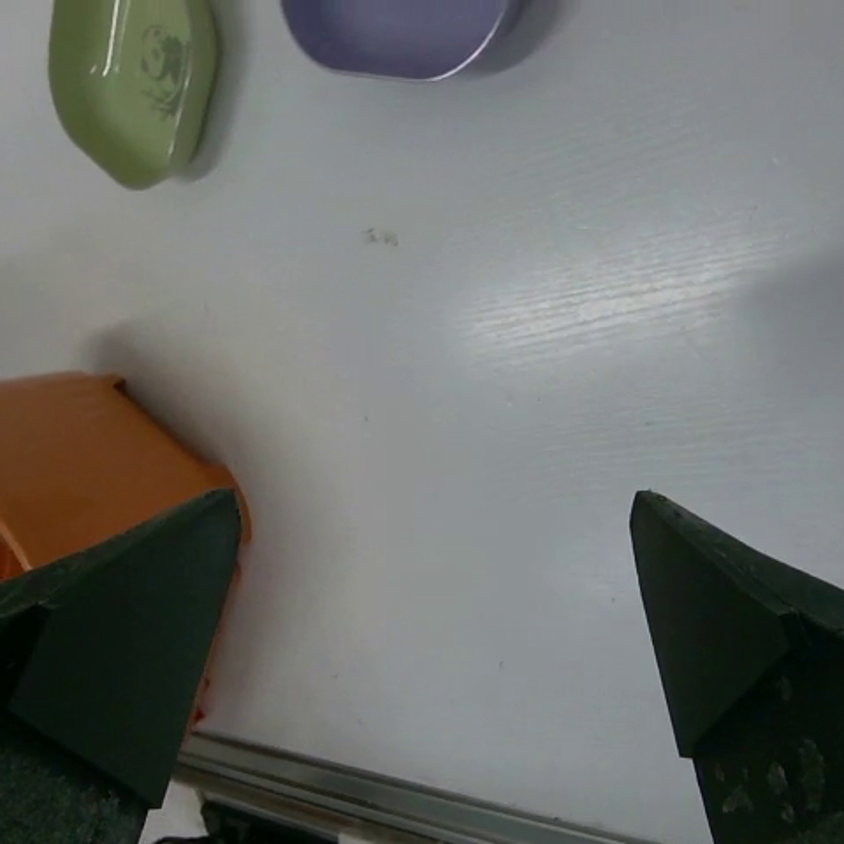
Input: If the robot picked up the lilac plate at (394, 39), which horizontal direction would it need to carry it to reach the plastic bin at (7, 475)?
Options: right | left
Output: left
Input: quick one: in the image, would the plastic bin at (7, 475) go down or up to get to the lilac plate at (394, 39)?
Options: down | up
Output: up
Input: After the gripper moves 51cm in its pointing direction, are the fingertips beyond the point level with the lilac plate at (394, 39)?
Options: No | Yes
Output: Yes
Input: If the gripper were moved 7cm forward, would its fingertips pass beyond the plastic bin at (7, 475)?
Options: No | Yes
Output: No
